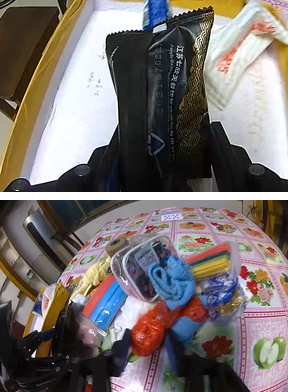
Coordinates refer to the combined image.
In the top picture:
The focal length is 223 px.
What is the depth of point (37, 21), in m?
0.640
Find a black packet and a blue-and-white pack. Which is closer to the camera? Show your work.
Black packet: pixel (165, 108), depth ≈ 9.5 cm
Blue-and-white pack: pixel (156, 10), depth ≈ 18.0 cm
Depths: 9.5 < 18.0
Answer: black packet
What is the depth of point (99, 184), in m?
0.071
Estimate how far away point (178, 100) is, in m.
0.100
